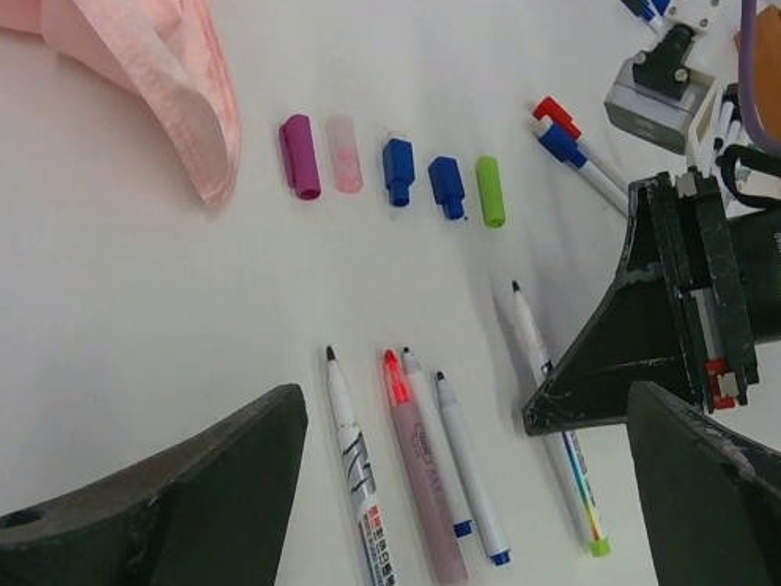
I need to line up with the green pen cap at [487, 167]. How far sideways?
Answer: right by 1.1 centimeters
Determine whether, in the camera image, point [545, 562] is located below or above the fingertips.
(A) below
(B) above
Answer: A
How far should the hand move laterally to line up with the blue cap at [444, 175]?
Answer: left by 1.2 centimeters
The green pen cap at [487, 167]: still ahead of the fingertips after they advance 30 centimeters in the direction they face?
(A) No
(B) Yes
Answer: A
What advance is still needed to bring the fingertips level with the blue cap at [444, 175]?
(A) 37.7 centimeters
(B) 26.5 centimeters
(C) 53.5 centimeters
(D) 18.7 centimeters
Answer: D
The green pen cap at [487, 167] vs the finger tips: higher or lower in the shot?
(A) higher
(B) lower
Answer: A
